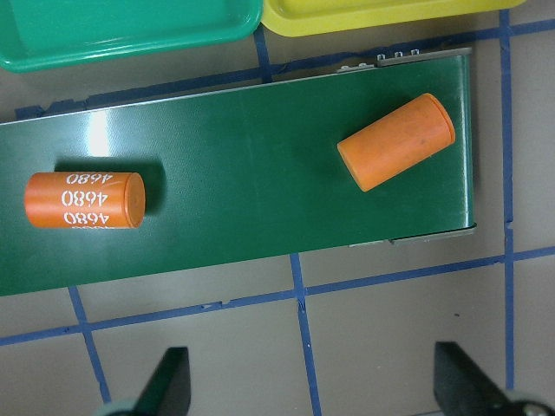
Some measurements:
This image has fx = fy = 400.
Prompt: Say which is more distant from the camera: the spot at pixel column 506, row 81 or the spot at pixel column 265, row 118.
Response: That would be the spot at pixel column 506, row 81.

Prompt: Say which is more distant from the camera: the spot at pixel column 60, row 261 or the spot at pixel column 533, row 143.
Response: That would be the spot at pixel column 533, row 143.

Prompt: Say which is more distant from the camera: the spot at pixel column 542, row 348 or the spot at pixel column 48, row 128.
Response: That would be the spot at pixel column 542, row 348.

